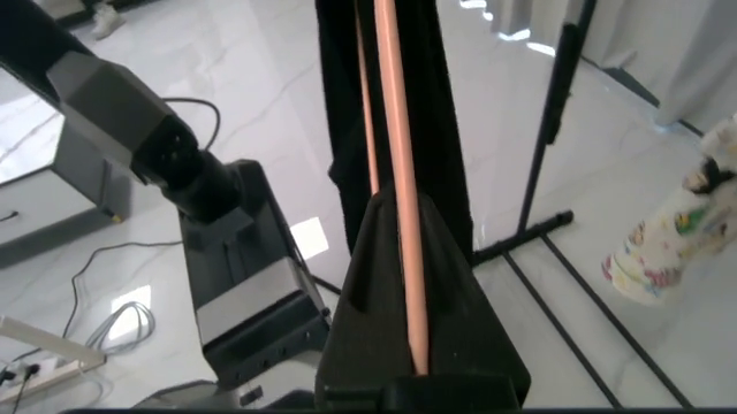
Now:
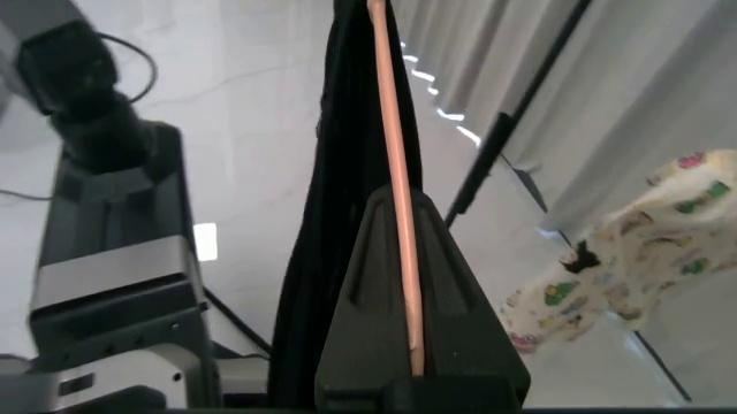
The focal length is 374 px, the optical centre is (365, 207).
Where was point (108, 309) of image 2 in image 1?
[254, 333]
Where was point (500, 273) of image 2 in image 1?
[616, 189]
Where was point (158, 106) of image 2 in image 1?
[235, 134]
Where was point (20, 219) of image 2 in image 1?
[170, 262]
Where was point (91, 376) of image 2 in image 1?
[259, 388]
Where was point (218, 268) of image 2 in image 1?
[331, 258]
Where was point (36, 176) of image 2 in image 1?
[167, 224]
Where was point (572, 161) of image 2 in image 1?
[678, 35]
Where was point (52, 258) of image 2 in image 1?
[200, 301]
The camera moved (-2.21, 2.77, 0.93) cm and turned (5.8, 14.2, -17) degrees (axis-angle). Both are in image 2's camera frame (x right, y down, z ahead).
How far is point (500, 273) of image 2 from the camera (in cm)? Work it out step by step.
In image 1: (616, 189)
Lens distortion: small
Without the rotation = (616, 189) rotated by (-5.8, -14.2, 17) degrees = (491, 280)
Shift in x = 491 - 500 = -9 px, too small to triangulate
Depth by eye: about 142.0 cm
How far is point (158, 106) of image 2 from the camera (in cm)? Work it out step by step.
In image 1: (235, 134)
Lens distortion: small
Without the rotation = (235, 134) rotated by (-5.8, -14.2, 17) degrees = (150, 113)
Shift in x = 150 - 158 = -8 px, too small to triangulate
Depth by eye: about 165.2 cm
